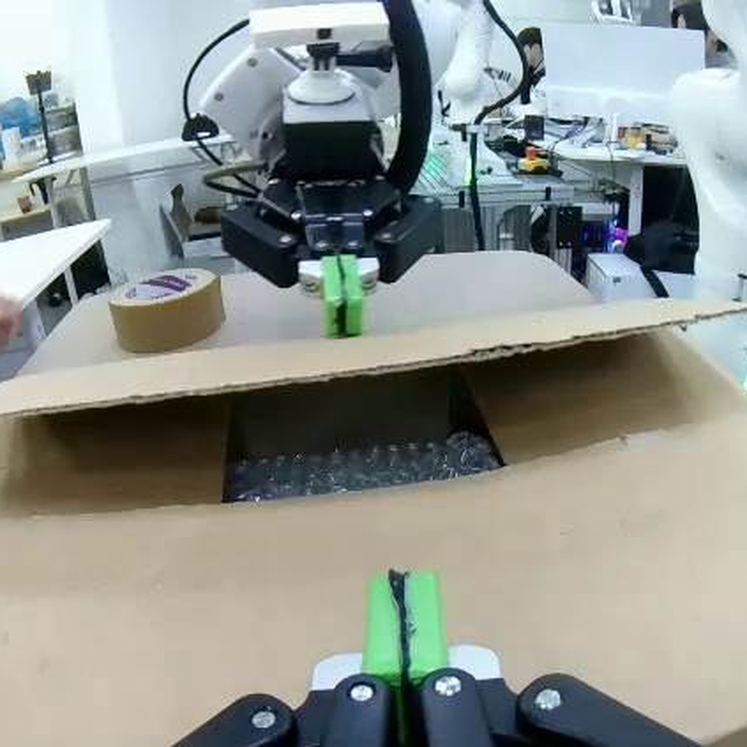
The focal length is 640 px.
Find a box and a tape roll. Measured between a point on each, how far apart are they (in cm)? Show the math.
Box: at (663, 551), depth: about 17.7 cm
Tape roll: at (163, 313), depth: about 57.2 cm
Offset in the image plane: about 31.1 cm
Depth offset = 57.2 - 17.7 = 39.5 cm
Total distance = sqrt(offset in the image plane^2 + depth offset^2) = sqrt(31.1^2 + 39.5^2) = 50.3 cm
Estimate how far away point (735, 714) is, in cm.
12.9
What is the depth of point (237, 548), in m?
0.200
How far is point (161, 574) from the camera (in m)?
0.187
